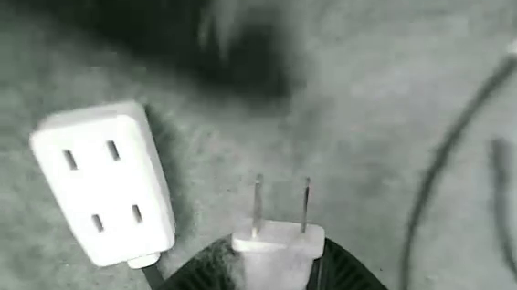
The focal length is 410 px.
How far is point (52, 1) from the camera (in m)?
0.121
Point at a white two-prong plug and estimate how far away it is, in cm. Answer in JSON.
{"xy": [276, 254], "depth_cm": 11.6}
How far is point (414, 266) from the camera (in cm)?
19.7
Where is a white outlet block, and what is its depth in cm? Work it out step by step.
Pixel: (102, 183)
Edge pixels: (82, 109), (127, 261)
Apparent size = √((127 − 82)² + (261 − 109)²) = 159 px
True size ≈ 5.1 cm
Depth = focal length × true size / apparent size = 410 × 5.1 / 159 = 13.2 cm
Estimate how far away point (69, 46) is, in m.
0.126
